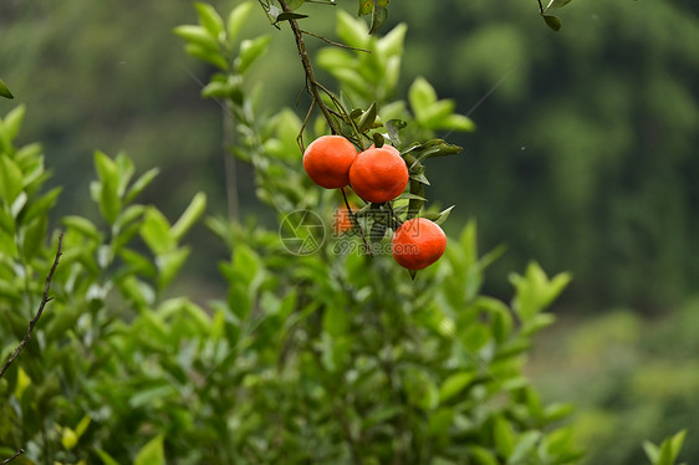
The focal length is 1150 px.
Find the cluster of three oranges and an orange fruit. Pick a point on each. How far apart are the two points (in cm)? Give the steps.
Cluster of three oranges: pixel (376, 189), depth ≈ 101.1 cm
Orange fruit: pixel (378, 174), depth ≈ 100.6 cm
Offset in the image plane ≈ 1.3 cm
Depth offset = 101.1 − 100.6 = 0.5 cm
Distance = √(offset in the image plane² + depth offset²) = √(1.3² + 0.5²) = 1.4 cm
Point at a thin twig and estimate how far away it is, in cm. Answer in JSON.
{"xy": [335, 42], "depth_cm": 100.8}
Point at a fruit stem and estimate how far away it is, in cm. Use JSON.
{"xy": [356, 223], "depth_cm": 102.6}
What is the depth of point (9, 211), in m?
1.471
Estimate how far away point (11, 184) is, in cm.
145.4
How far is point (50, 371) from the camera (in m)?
1.458
